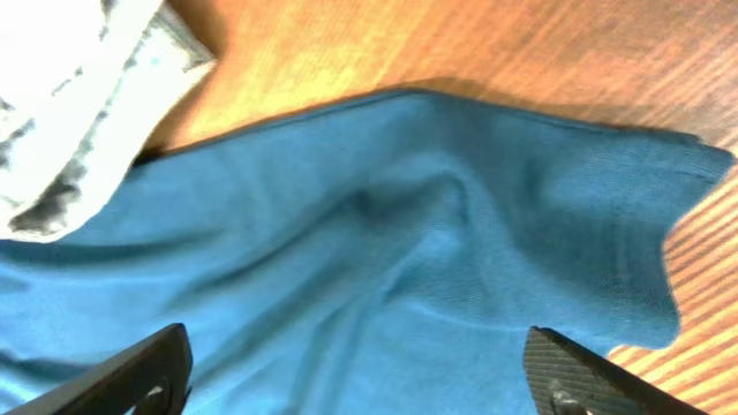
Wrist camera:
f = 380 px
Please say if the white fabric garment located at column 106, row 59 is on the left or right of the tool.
left
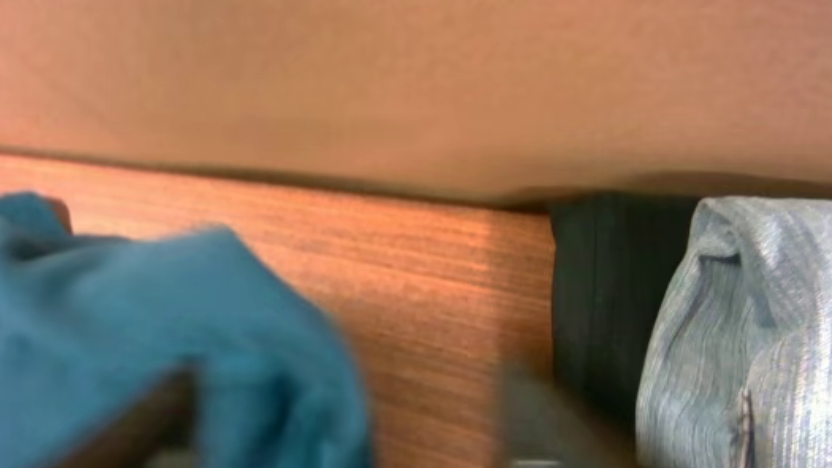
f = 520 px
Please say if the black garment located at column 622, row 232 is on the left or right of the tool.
right
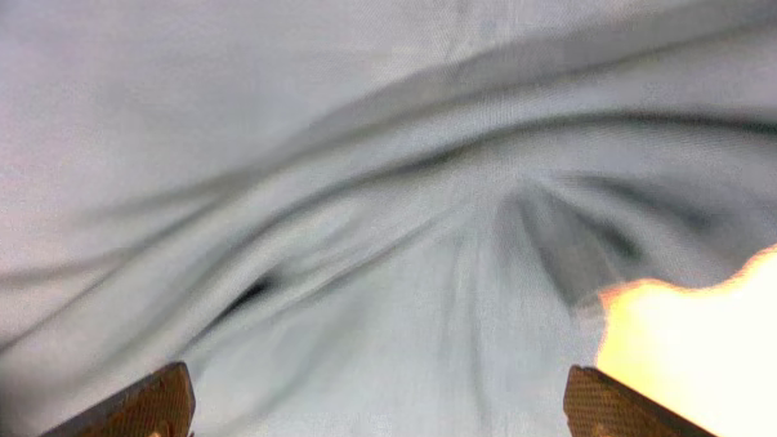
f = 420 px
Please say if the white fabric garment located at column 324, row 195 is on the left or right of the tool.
left
